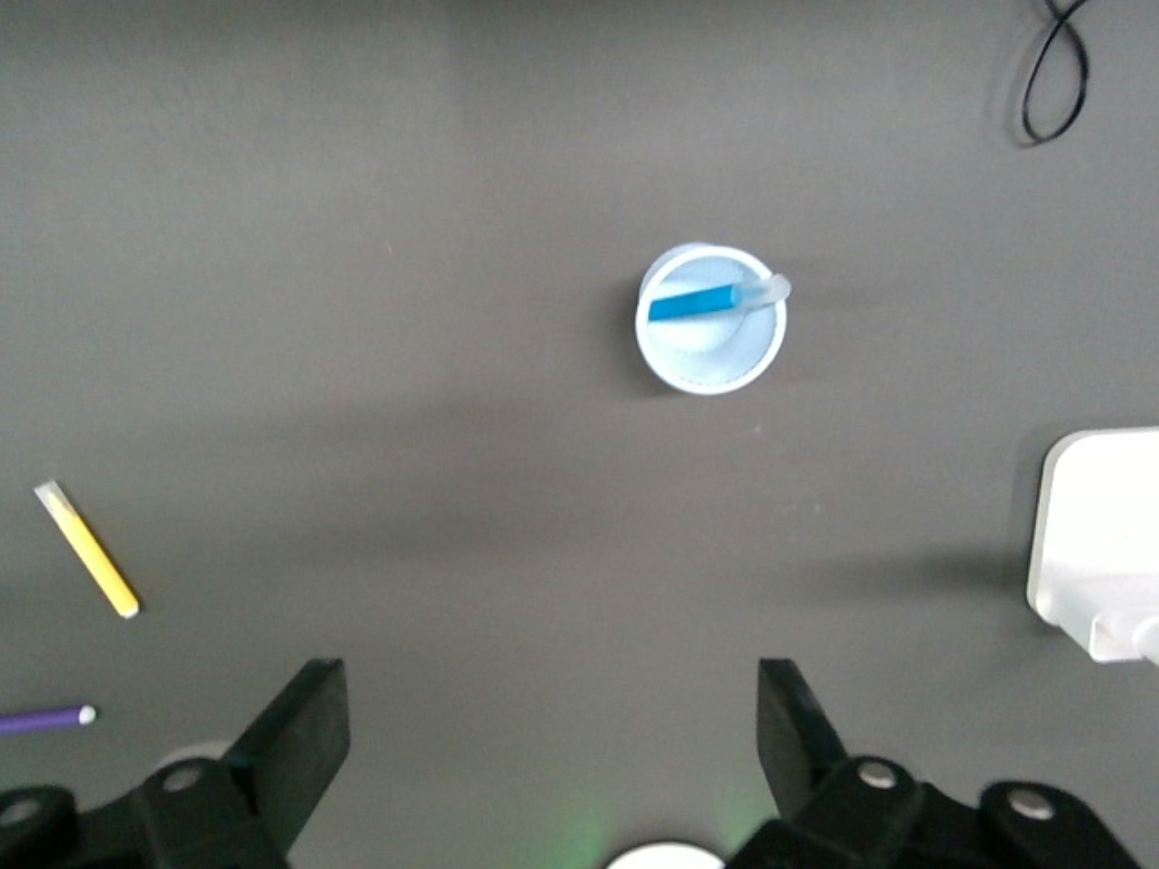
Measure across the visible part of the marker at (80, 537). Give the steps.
True size ≈ 13.3 cm
Endpoints: (44, 484), (133, 614)
Size in the image = √((133 − 44)² + (614 − 484)²) = 158 px
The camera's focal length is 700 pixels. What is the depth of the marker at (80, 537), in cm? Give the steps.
Depth = focal length × true size / size in the image = 700 × 13.3 / 158 = 58.9 cm
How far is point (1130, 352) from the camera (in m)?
0.53
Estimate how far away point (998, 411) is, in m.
0.54
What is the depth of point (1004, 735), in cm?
64.5
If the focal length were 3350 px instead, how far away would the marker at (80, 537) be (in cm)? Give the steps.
Depth = focal length × true size / size in the image = 3350 × 13.3 / 158 = 282.0 cm
